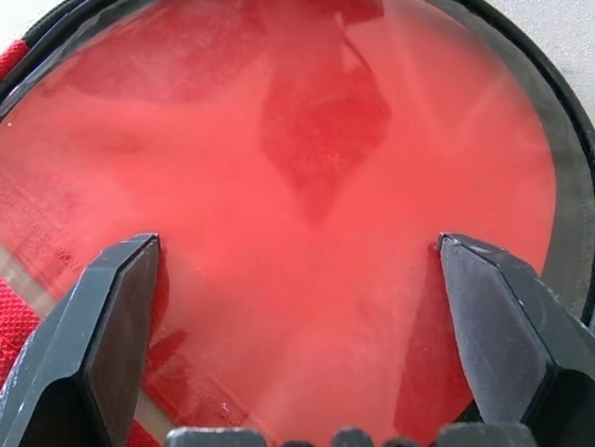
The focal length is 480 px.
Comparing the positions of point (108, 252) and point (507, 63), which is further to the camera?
point (507, 63)

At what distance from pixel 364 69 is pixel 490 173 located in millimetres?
49

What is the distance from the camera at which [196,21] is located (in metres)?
0.152

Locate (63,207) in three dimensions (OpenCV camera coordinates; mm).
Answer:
(-63, -4, 125)

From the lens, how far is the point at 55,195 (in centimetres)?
12.6

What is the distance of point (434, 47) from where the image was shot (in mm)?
157

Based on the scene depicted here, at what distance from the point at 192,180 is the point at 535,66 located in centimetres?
11.7

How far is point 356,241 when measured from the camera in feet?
0.427

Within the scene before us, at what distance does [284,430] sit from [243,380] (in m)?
0.015

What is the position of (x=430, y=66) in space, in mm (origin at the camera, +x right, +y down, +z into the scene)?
(41, -49, 154)

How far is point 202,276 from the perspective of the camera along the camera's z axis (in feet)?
0.398

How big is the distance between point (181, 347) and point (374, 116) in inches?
3.35

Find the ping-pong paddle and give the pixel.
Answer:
(279, 175)

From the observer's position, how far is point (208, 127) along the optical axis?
0.455ft

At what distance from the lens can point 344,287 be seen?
125mm

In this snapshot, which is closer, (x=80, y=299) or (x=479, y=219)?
(x=80, y=299)

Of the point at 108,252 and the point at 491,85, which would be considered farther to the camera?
the point at 491,85

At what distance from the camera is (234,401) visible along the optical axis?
11.1 centimetres
